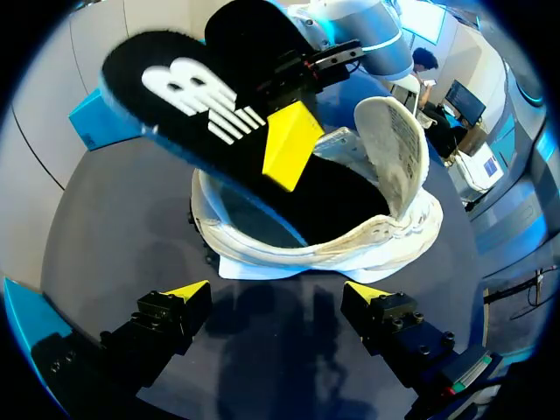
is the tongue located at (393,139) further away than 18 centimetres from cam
Nope
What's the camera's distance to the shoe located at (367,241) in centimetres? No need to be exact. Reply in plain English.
Around 11 centimetres.
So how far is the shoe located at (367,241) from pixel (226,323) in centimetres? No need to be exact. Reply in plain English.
I'd say 15 centimetres.
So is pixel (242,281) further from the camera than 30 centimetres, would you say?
Nope
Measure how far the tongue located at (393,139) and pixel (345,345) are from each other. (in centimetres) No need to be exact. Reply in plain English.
It's about 20 centimetres.
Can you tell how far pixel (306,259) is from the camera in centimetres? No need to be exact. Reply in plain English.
12 centimetres, roughly.
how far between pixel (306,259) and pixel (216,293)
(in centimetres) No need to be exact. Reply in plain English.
Best guess: 11 centimetres.
